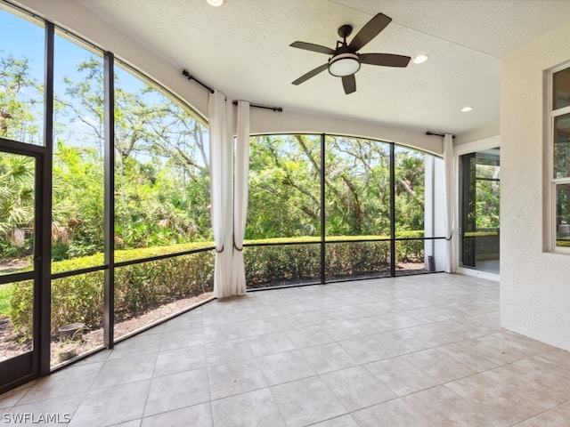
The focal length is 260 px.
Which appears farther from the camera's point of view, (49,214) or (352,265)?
(352,265)

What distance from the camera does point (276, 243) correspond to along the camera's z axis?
5020mm

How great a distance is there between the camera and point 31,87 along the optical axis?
7.30 feet

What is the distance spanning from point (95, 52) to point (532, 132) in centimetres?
465

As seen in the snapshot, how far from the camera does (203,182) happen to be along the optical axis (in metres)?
4.55

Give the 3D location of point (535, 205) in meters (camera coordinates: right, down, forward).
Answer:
(2.72, -0.08, 2.86)

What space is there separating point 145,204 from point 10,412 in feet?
8.28

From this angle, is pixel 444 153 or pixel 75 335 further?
pixel 444 153

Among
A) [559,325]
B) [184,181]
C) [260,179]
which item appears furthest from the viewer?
[260,179]

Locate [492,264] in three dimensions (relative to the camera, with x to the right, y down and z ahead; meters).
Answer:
(4.43, 1.09, 5.61)

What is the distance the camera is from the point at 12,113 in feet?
7.01

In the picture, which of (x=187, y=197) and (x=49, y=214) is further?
(x=187, y=197)

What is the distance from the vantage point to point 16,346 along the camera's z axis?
84.0 inches

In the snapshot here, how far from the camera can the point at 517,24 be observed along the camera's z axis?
2.56 m

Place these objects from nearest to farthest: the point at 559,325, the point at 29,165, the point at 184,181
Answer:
1. the point at 29,165
2. the point at 559,325
3. the point at 184,181

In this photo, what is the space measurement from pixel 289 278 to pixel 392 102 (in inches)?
151

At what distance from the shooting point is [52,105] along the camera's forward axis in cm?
227

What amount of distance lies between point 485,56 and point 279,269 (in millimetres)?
4582

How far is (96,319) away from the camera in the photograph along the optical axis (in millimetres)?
2986

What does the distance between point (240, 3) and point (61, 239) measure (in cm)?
287

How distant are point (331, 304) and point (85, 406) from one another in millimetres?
3028

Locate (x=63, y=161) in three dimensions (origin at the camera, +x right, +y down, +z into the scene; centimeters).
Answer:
(-235, -55, 280)

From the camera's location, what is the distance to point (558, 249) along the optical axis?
277 cm
